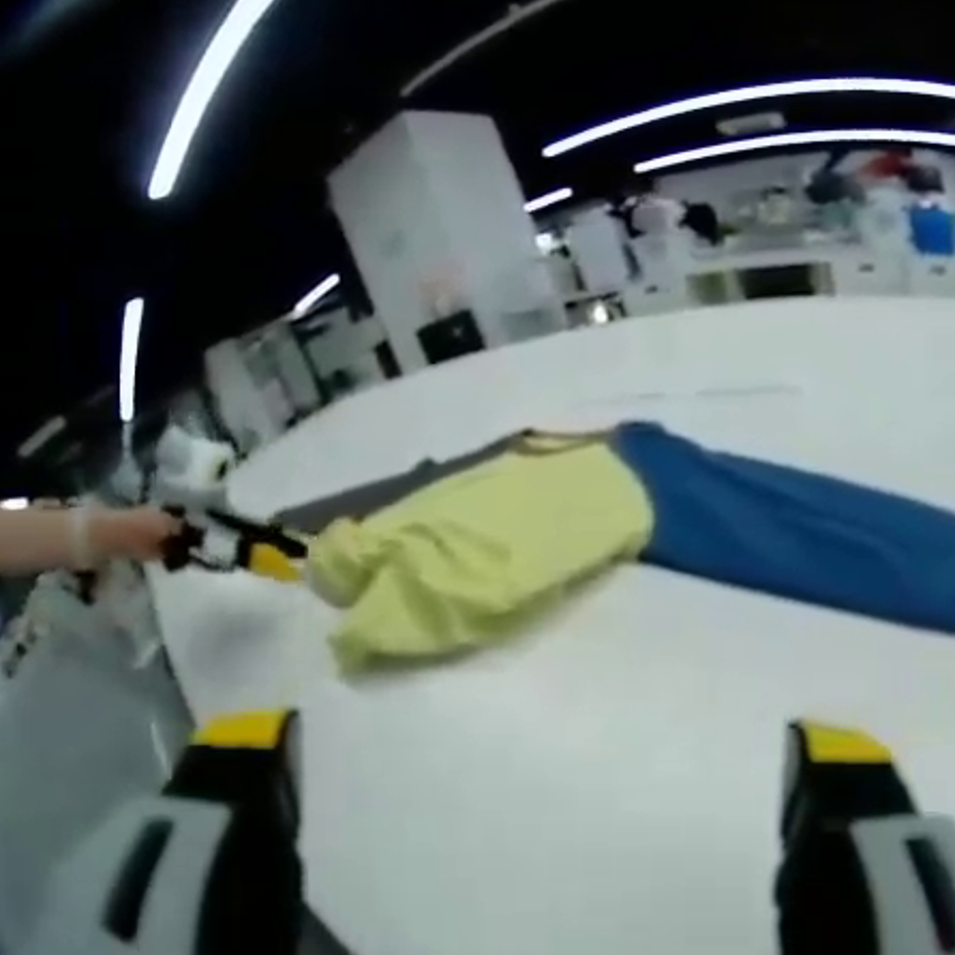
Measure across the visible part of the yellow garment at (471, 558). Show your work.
Physical size: about 23.4 cm
Opposite edges: (350, 607), (640, 490)
Size in pixels = sqrt((640 - 350)^2 + (607 - 490)^2) = 313 px
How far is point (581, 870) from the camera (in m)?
0.132
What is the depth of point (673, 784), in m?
0.153
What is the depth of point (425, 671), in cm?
26.1
